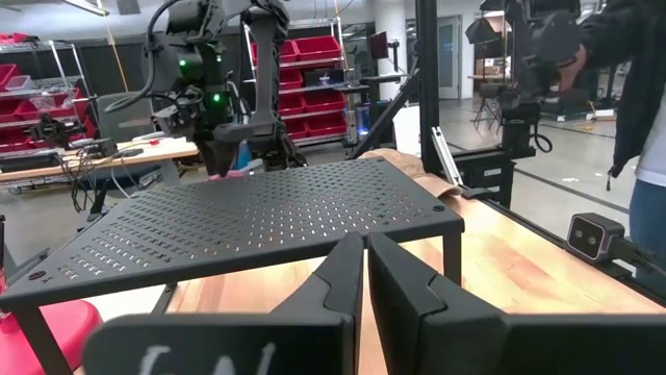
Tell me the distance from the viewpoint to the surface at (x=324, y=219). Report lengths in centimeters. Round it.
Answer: 28
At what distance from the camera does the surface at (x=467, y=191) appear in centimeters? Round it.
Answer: 66
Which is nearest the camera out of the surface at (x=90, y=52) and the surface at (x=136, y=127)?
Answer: surface at (x=136, y=127)
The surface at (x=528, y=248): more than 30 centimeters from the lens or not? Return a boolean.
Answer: True
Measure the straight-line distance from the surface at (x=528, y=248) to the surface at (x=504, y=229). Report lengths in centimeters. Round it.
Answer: 6
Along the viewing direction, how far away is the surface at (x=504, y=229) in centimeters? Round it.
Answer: 51
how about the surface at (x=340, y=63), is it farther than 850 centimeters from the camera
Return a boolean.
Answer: False
